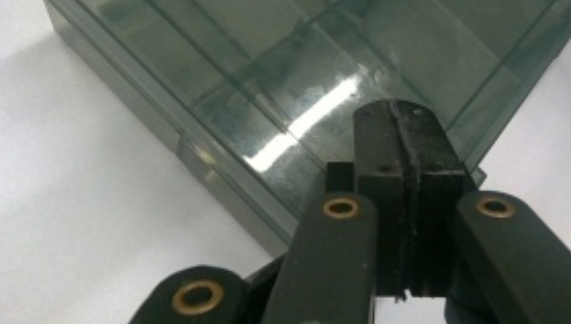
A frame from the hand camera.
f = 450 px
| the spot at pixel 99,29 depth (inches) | 4.7 |
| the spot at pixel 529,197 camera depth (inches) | 7.3 |
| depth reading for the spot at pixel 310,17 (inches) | 5.5 |
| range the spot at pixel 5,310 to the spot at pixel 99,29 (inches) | 3.1 |
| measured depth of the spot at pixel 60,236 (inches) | 5.4 |
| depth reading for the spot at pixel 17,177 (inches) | 5.5 |
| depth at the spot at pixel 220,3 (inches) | 5.3 |
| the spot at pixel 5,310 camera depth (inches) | 5.1 |
